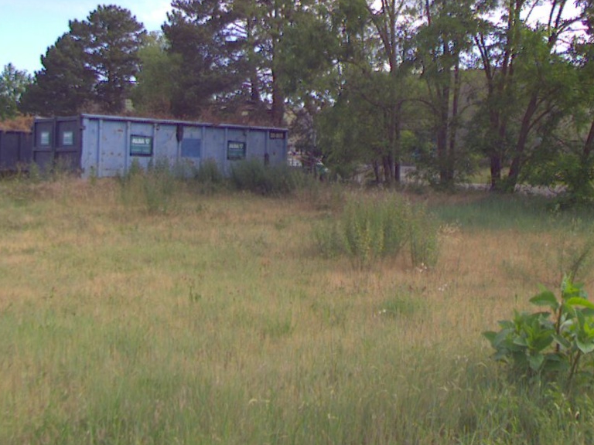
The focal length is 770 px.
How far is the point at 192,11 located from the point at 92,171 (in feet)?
144

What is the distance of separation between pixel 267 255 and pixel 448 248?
104 inches

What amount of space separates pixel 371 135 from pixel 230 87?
3567 cm

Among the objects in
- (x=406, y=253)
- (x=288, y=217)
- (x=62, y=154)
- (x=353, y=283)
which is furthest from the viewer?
(x=62, y=154)

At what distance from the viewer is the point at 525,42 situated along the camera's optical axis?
13.6 meters

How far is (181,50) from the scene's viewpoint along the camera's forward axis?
62.9 m

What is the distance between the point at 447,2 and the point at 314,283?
9962 millimetres

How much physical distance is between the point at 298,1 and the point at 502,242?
9.78 m

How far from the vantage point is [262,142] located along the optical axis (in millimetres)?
21076

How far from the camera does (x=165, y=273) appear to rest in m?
8.48

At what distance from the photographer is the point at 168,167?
16.6m

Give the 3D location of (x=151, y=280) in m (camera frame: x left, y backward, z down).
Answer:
(1.50, -7.98, 0.58)

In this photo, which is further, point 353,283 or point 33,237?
point 33,237

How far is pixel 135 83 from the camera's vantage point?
74.3 meters

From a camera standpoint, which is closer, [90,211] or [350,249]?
[350,249]

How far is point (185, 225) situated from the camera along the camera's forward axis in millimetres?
12638

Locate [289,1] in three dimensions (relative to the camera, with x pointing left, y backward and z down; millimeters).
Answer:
(188, -19094, -5375)

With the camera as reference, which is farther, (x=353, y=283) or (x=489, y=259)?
(x=489, y=259)

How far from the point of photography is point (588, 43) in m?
17.2

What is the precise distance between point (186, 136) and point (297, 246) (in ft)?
31.7

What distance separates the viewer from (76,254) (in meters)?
9.19

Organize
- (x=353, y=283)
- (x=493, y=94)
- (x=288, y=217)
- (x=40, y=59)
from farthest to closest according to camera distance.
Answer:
(x=40, y=59) → (x=493, y=94) → (x=288, y=217) → (x=353, y=283)

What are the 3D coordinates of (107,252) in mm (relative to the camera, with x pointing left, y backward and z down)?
(2388, -9664, 356)
